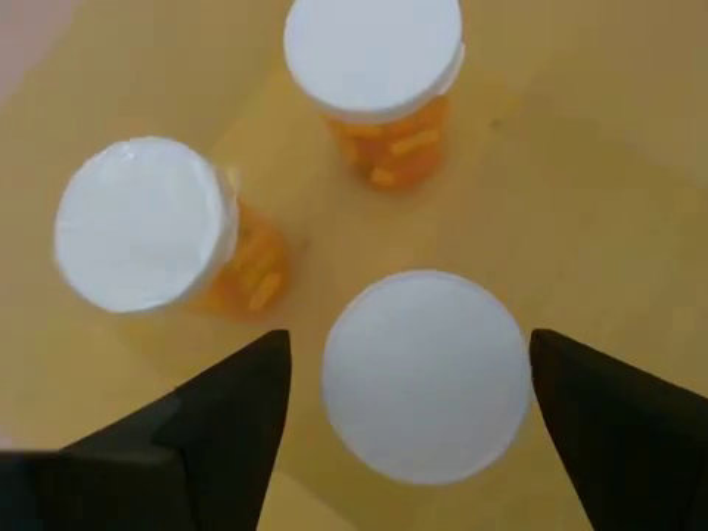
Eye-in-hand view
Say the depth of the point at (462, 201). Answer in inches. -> 6.9
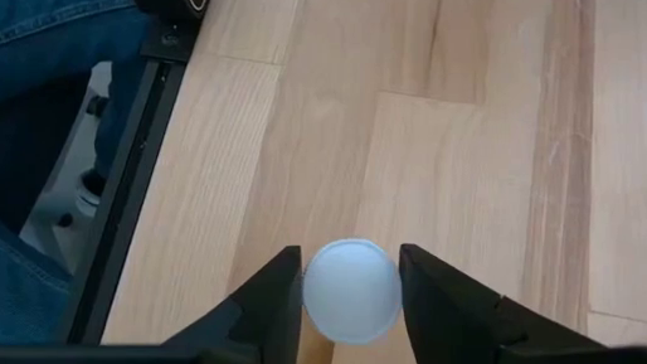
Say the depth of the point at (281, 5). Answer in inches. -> 8.0
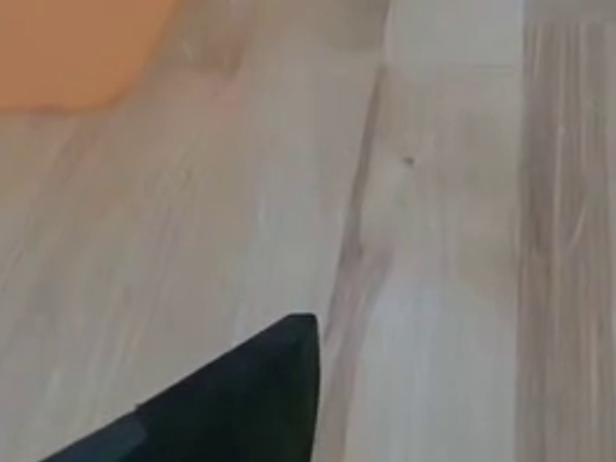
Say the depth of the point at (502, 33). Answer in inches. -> 9.7
